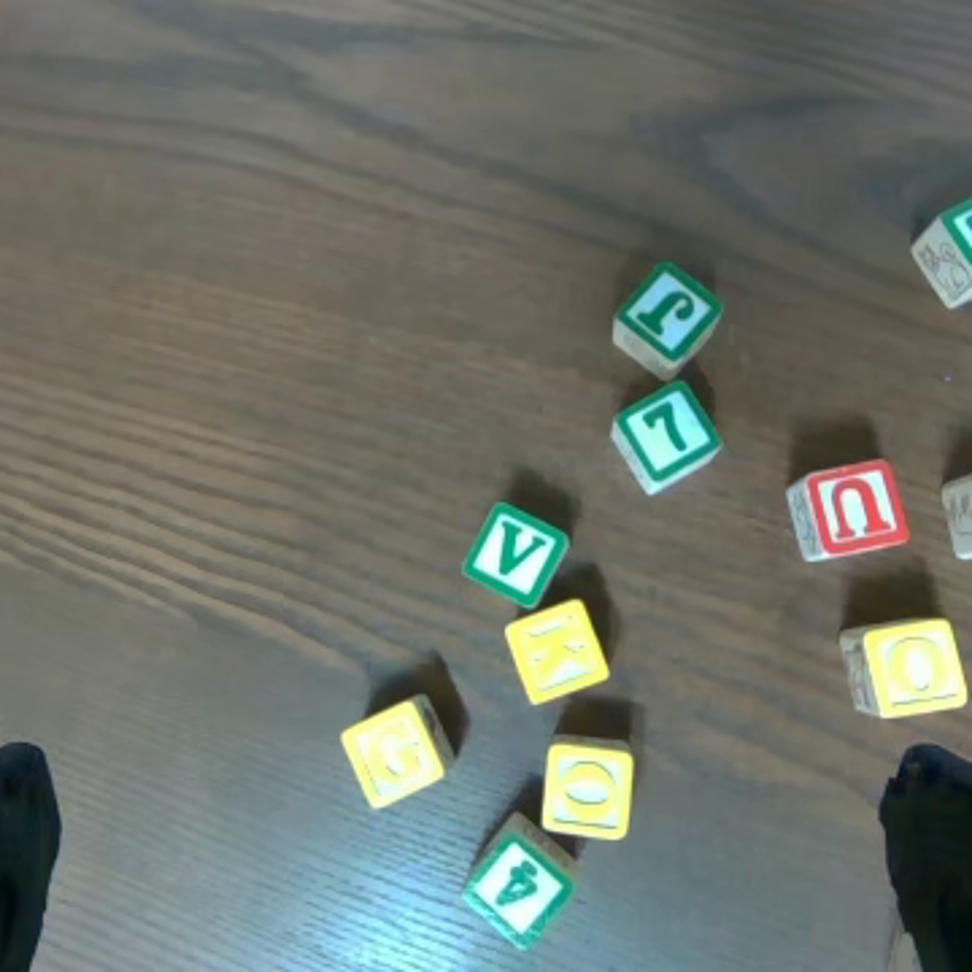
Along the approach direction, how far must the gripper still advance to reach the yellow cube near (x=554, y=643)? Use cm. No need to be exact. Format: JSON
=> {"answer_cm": 19}
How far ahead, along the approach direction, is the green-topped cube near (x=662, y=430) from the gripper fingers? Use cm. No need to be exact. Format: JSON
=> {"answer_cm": 23}
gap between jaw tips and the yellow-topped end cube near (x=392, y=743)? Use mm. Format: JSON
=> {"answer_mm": 232}
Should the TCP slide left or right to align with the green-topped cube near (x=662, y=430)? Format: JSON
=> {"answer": "right"}
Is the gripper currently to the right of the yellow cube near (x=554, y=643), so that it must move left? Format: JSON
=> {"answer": false}
